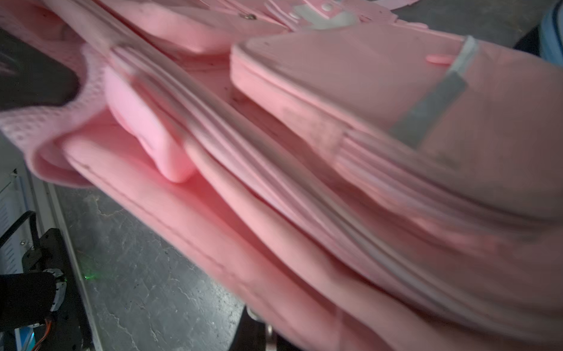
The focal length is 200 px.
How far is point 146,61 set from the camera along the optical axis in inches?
2.66

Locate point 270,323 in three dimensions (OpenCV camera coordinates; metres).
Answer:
(-0.004, 0.045, 0.066)

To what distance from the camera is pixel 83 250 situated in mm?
302

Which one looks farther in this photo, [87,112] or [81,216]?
[81,216]

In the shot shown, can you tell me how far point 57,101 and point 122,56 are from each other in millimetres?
25

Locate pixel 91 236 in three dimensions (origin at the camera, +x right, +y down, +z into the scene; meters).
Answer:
(-0.303, 0.091, 0.307)

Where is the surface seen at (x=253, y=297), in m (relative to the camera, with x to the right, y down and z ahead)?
(-0.010, 0.039, 0.069)

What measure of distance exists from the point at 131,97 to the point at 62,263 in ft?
1.298

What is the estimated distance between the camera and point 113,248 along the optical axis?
0.956 feet

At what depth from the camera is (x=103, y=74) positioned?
0.230 feet

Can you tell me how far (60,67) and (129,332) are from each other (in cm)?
31.1

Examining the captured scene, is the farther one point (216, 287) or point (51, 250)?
point (51, 250)

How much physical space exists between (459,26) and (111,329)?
1.935ft

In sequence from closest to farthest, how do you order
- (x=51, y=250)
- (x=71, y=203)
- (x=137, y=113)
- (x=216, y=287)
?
(x=137, y=113) < (x=216, y=287) < (x=51, y=250) < (x=71, y=203)

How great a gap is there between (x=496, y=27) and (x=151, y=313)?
547 millimetres

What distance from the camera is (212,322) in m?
0.230

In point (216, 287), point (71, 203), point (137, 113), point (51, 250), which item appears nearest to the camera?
point (137, 113)

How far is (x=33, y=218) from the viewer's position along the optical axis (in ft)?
1.062

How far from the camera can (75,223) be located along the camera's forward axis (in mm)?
323

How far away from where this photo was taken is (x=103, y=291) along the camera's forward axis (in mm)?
274

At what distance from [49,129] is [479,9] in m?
0.440

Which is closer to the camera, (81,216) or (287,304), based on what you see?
(287,304)

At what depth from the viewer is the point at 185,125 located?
6.2 cm
